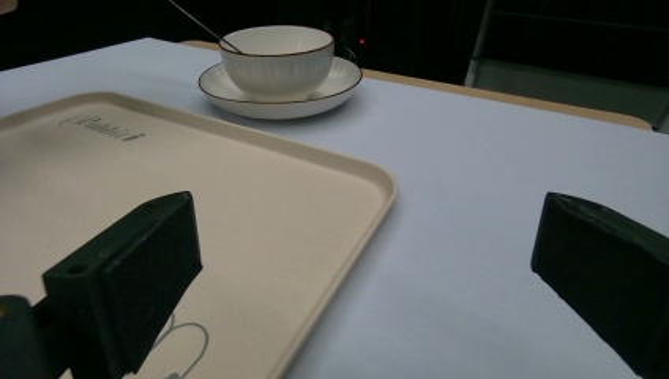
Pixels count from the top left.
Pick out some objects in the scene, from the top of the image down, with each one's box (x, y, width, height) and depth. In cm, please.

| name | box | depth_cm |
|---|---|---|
| white cup | [219, 25, 115, 76] | 30.3 |
| white saucer | [199, 57, 164, 63] | 38.1 |
| beige tray | [0, 93, 396, 286] | 22.4 |

